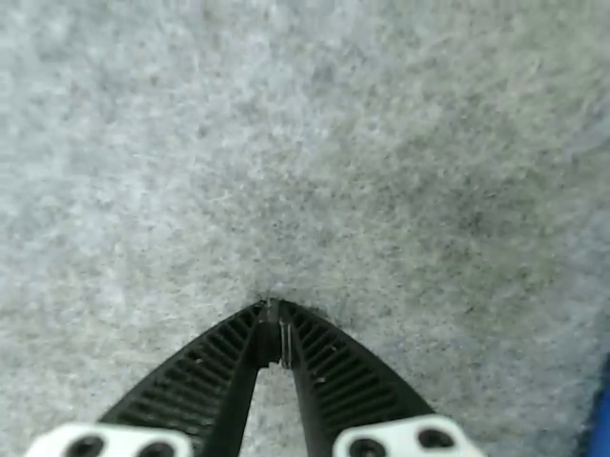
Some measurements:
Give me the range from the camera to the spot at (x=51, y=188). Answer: In camera coordinates, the spot at (x=51, y=188) has a depth of 10.4 cm.
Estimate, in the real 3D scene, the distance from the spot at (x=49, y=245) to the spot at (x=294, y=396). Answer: As the crow flies, the spot at (x=49, y=245) to the spot at (x=294, y=396) is 8.1 cm.
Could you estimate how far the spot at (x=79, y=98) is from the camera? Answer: In camera coordinates, the spot at (x=79, y=98) has a depth of 9.5 cm.
